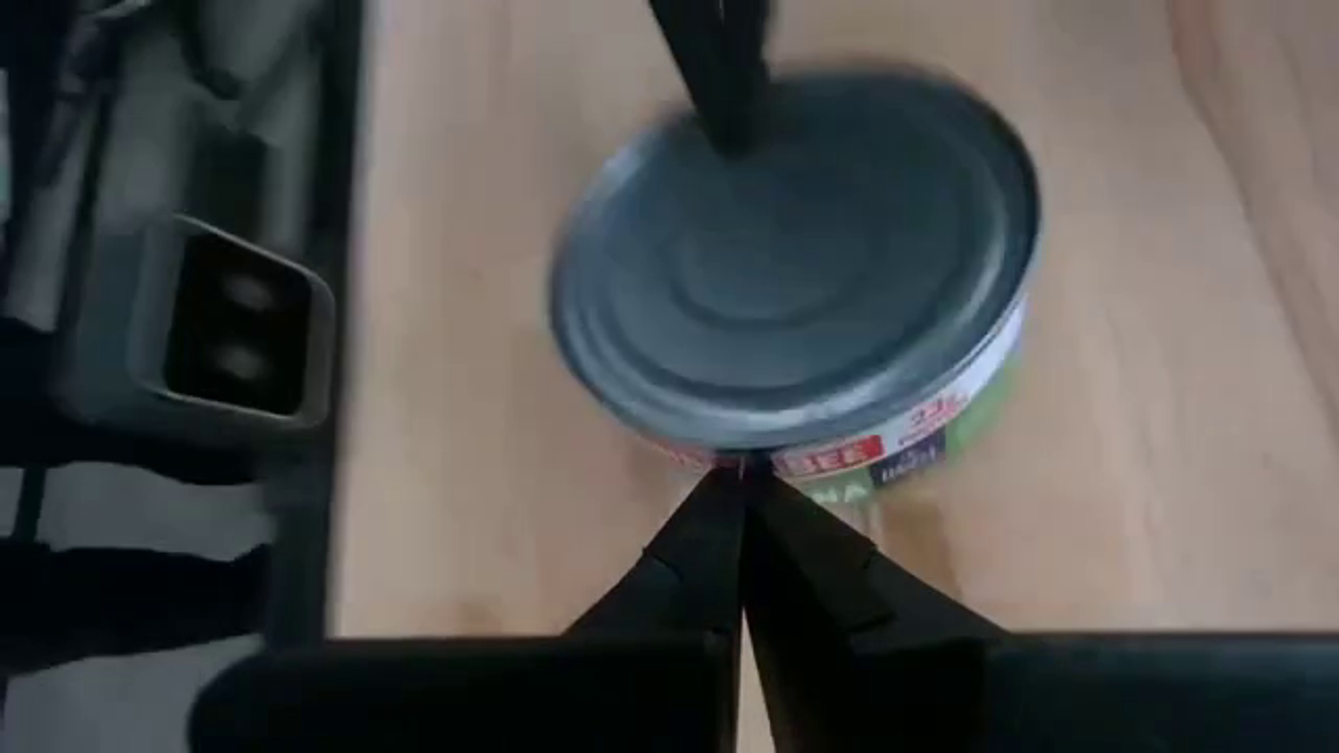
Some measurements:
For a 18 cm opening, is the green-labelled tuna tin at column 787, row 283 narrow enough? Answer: Yes
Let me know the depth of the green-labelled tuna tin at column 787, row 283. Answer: 11.5 cm
